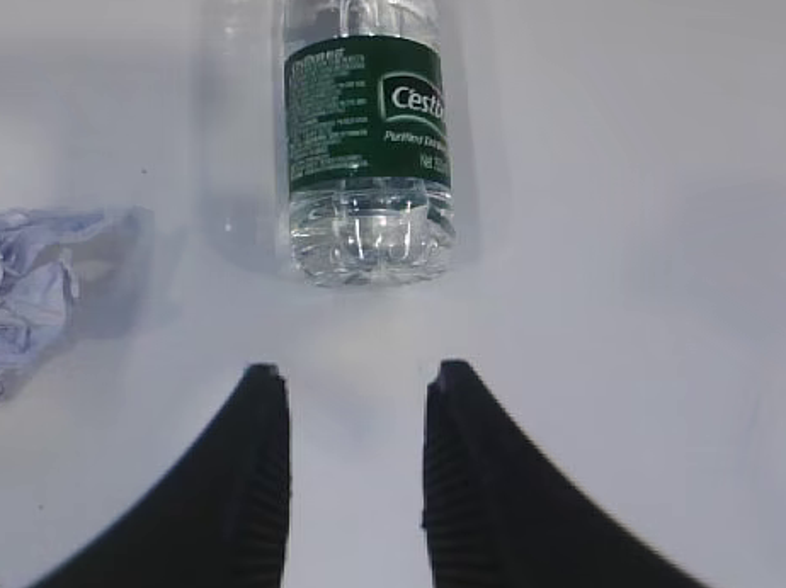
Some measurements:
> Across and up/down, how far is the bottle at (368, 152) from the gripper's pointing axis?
It's 0.8 centimeters to the right and 2.6 centimeters down.
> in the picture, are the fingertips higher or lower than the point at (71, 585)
The fingertips are higher in the picture.
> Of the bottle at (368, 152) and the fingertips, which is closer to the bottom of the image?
The fingertips are nearer the bottom of the image than the bottle at (368, 152).
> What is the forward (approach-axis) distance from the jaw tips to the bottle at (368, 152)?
Estimated 16.8 centimeters.
